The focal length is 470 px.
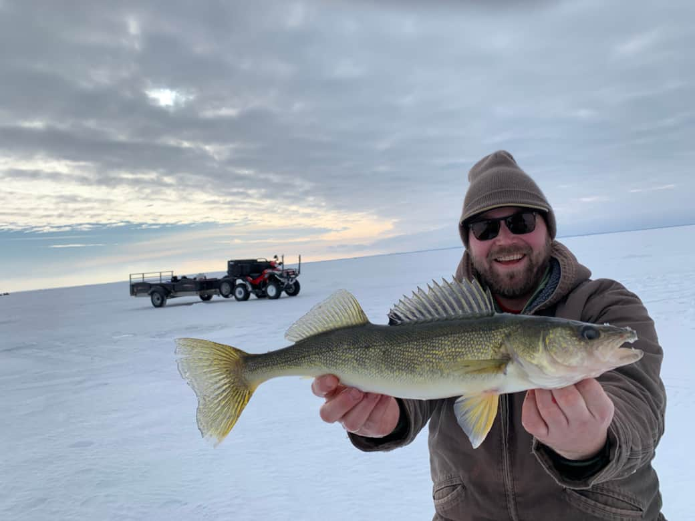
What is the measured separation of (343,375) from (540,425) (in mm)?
874

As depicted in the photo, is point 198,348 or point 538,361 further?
point 198,348

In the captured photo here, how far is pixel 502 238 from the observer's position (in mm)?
2611

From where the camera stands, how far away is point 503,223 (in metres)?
2.62

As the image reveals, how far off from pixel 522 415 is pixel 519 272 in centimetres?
109

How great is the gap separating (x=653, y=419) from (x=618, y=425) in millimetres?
311

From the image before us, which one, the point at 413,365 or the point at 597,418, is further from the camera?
the point at 413,365

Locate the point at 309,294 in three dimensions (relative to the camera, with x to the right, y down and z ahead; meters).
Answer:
(-1.55, 1.39, 19.20)

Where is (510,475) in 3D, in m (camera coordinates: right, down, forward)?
(0.74, 0.97, 2.15)

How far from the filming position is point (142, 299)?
1027 inches

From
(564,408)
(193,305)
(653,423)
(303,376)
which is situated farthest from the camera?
(193,305)

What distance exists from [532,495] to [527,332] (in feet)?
2.69

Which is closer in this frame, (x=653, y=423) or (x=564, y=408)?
(x=564, y=408)

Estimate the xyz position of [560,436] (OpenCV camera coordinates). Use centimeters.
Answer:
(72, 60, 161)

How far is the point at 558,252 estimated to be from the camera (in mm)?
2629

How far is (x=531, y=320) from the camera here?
6.10 feet

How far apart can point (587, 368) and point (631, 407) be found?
1.30 feet

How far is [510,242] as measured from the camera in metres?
2.60

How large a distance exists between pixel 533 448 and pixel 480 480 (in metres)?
0.57

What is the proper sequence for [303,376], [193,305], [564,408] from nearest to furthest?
[564,408]
[303,376]
[193,305]

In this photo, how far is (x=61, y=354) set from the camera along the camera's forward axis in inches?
374

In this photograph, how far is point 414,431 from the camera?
2.44 m

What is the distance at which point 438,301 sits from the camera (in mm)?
2230
